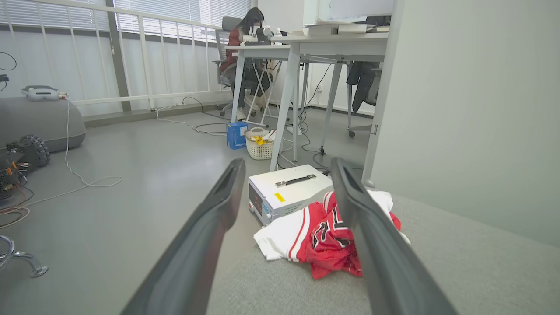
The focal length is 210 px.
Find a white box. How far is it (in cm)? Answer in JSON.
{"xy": [277, 199], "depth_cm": 73.0}
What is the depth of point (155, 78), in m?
2.198
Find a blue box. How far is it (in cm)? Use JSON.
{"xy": [236, 128], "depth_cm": 147.2}
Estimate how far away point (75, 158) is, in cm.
133.7
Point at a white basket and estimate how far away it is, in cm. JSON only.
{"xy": [259, 151], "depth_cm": 132.1}
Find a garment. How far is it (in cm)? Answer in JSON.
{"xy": [308, 236], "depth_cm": 31.2}
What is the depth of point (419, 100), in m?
0.579
